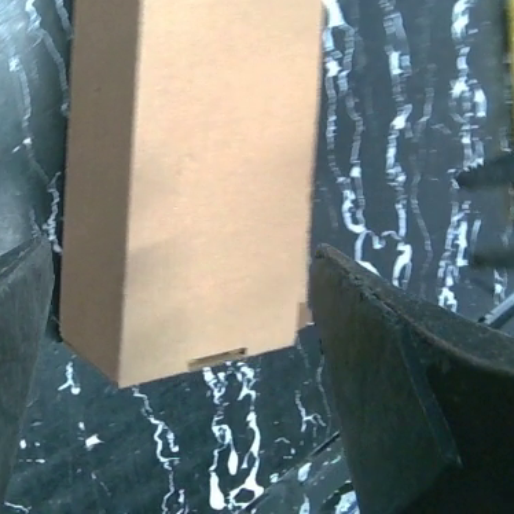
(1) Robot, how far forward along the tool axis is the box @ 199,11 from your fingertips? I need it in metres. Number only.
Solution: 0.089
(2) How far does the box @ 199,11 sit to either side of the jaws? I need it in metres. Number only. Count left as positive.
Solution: -0.006
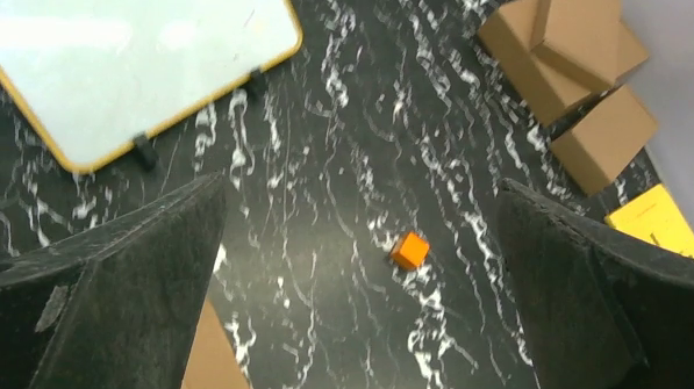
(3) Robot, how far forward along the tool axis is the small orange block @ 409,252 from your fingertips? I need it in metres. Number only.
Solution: 0.144
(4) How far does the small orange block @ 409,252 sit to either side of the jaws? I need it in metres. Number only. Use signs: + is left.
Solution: -0.053
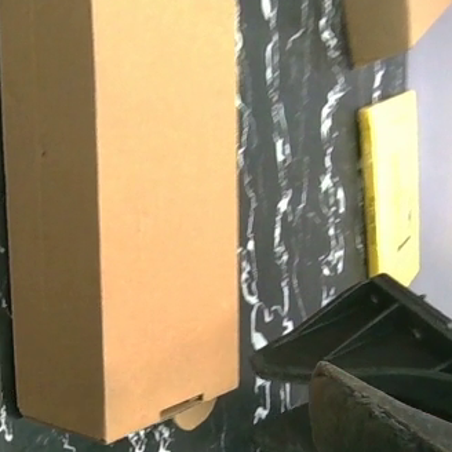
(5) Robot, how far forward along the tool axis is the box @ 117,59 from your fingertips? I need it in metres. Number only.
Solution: 0.102
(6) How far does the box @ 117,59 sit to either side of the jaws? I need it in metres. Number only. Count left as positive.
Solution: 0.013
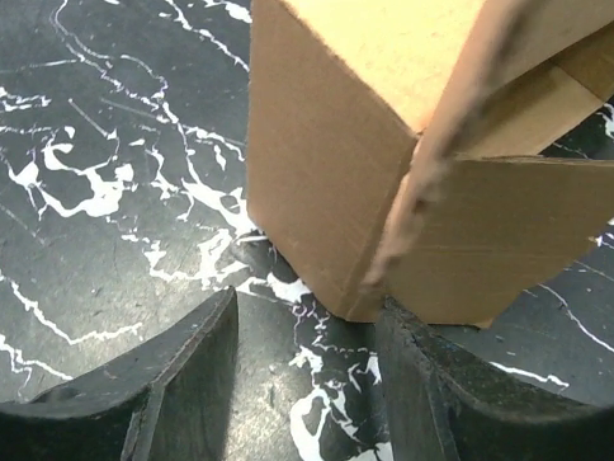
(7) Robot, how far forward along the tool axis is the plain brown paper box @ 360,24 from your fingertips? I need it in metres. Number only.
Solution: 0.017
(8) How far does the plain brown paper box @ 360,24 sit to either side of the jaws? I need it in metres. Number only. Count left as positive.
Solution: -0.012
